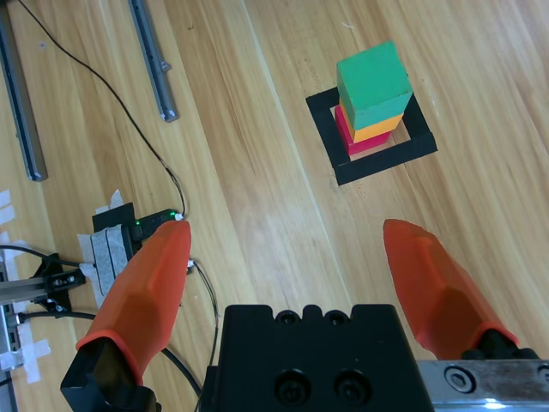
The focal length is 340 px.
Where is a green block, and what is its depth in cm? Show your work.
Pixel: (374, 87)
Endpoints: (360, 52), (386, 119)
Size in pixels = √((386 - 360)² + (119 - 52)²) = 72 px
True size ≈ 5.2 cm
Depth = focal length × true size / size in pixels = 340 × 5.2 / 72 = 24.6 cm
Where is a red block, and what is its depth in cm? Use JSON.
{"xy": [353, 148], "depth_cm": 32.4}
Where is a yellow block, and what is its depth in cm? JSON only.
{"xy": [386, 126], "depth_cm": 28.0}
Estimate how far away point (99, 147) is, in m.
0.406
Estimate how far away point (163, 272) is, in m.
0.110
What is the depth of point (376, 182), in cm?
33.8
